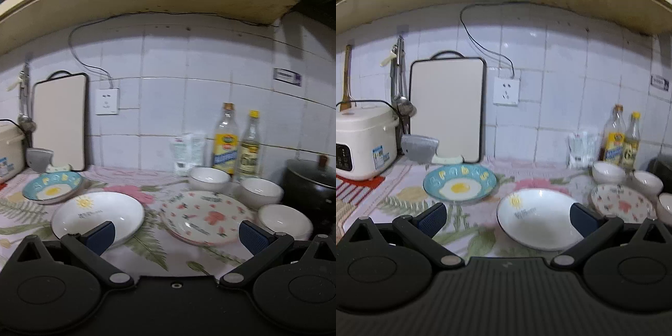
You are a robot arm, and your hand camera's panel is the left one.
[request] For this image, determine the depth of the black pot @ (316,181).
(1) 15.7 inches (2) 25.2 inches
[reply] (1) 15.7 inches
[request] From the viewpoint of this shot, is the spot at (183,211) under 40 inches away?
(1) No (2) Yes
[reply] (2) Yes
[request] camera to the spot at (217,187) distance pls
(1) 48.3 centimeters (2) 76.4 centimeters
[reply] (1) 48.3 centimeters
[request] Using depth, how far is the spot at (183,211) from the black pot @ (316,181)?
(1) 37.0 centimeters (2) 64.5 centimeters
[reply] (1) 37.0 centimeters
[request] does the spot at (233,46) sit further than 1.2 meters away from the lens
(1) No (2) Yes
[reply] (1) No
